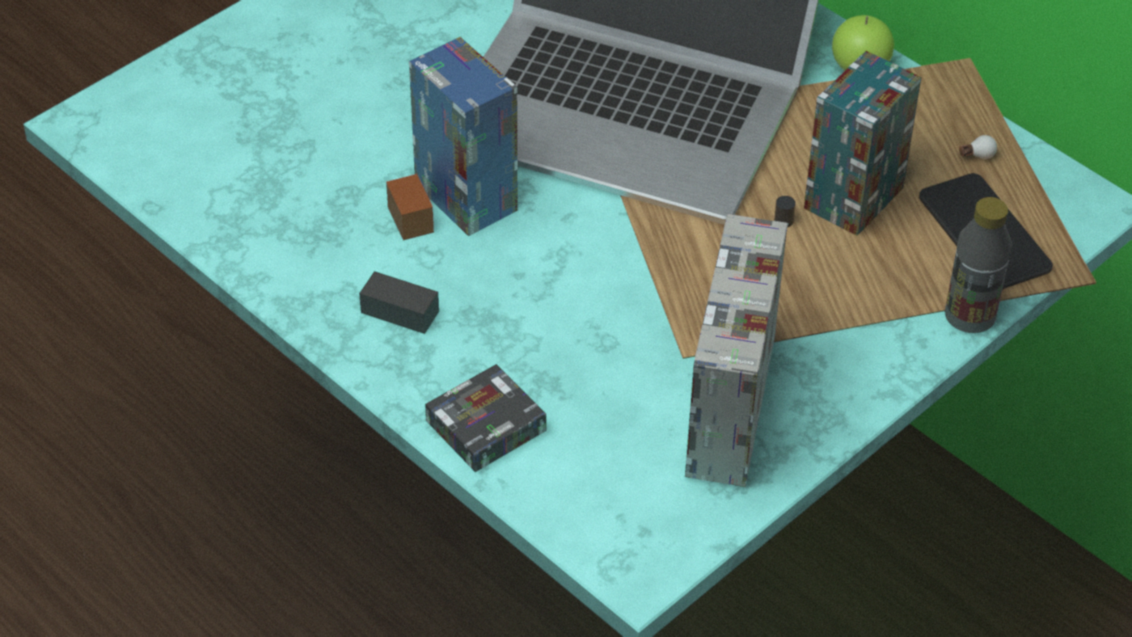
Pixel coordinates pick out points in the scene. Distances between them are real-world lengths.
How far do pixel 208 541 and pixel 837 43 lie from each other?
1.197 m

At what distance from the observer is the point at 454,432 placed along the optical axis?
2.148m

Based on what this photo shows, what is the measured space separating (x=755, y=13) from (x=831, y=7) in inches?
20.34

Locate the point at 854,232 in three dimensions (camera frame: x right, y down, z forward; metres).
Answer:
(0.293, -0.088, 2.361)

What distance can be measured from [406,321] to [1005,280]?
0.597 m

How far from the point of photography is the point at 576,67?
2.515 meters

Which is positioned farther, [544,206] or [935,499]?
[935,499]

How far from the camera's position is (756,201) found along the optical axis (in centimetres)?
239.5

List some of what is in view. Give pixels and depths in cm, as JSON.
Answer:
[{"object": "bulb", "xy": [980, 148], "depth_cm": 242.6}]

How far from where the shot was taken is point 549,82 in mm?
2497

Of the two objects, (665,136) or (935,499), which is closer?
(665,136)

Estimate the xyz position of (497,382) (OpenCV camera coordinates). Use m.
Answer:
(-0.064, 0.061, 2.190)

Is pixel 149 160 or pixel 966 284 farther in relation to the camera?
pixel 149 160

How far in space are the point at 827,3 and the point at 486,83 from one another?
851 mm

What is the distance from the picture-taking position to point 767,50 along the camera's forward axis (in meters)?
2.499

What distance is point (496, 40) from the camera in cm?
254.5

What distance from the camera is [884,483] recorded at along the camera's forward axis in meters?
3.262

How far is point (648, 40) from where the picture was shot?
254.0cm
